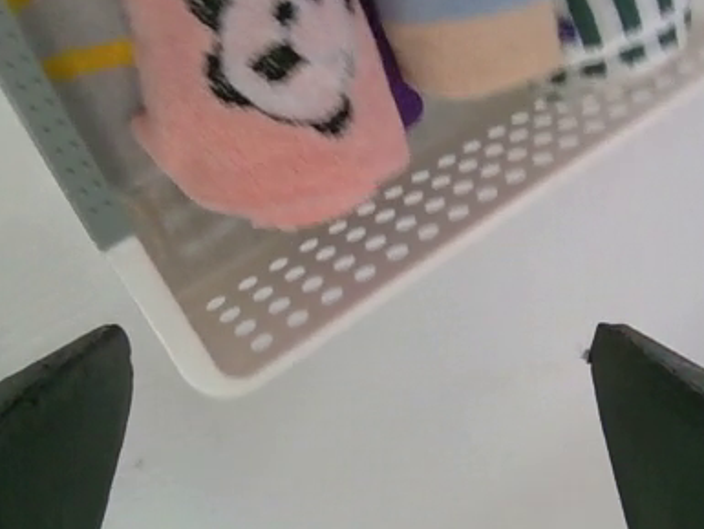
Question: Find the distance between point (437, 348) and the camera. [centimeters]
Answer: The distance from the camera to point (437, 348) is 39.9 centimeters.

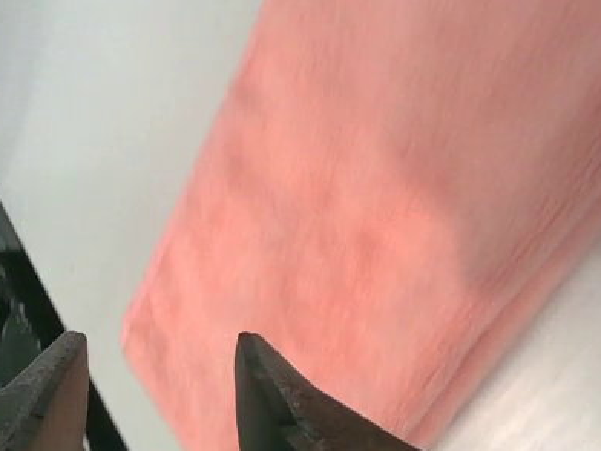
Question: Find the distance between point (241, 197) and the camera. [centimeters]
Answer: The distance from the camera to point (241, 197) is 24.2 centimeters.

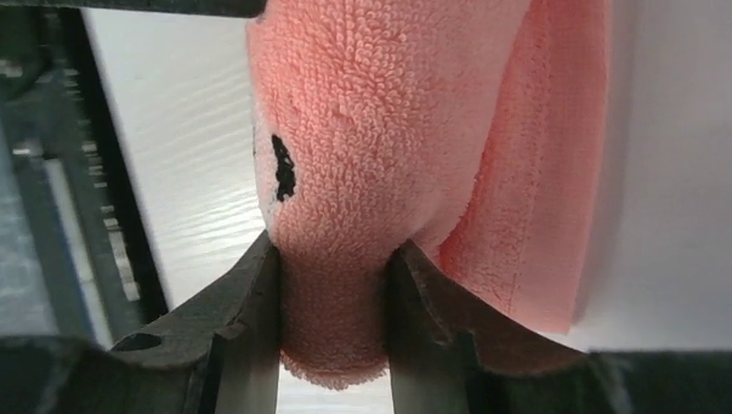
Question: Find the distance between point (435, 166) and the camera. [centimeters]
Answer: The distance from the camera to point (435, 166) is 11.1 centimeters.

